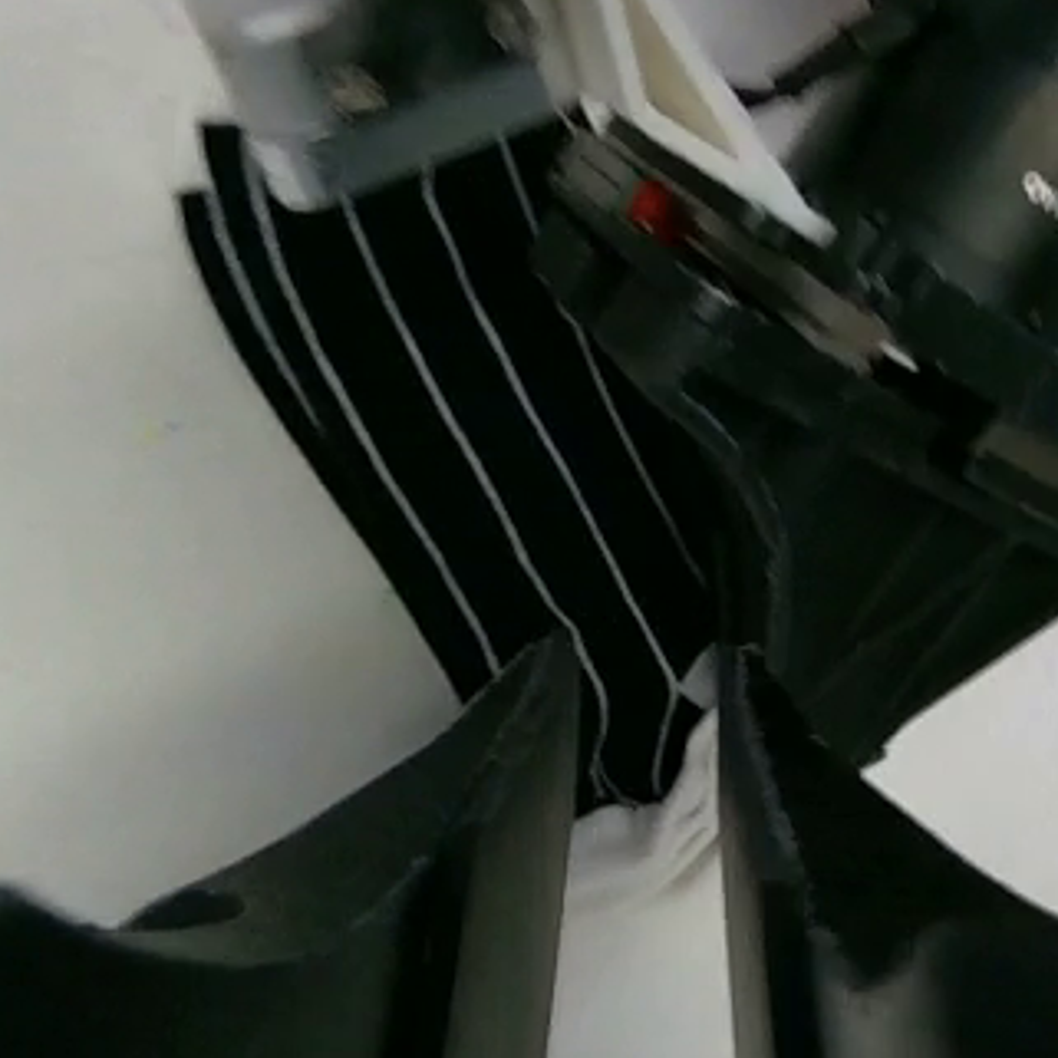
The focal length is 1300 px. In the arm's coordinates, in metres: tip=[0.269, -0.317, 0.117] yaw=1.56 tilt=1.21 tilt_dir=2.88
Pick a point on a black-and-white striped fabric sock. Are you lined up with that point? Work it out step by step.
Black-and-white striped fabric sock: pixel (519, 492)
Where the gripper would land if lowered straight down: (353, 732)
Gap right in the picture ≈ 0.026 m
Gap up in the picture ≈ 0.046 m
Picture right, in the arm's axes = (cos(yaw), sin(yaw)) = (cos(1.56), sin(1.56)) = (0.011, 1.000)
Picture up, in the arm's axes = (-sin(yaw), cos(yaw)) = (-1.000, 0.011)
Move = gap right * picture right + gap up * picture up = 0.026 * (0.011, 1.000) + 0.046 * (-1.000, 0.011) = (-0.046, 0.027) m
New position = tip + move = (0.269, -0.317) + (-0.046, 0.027) = (0.223, -0.290) m
Distance to move = sqrt((-0.046)^2 + 0.027^2) = 0.053 m
Lined up (within 0.02 m)? 0.053 >= 0.02, so no
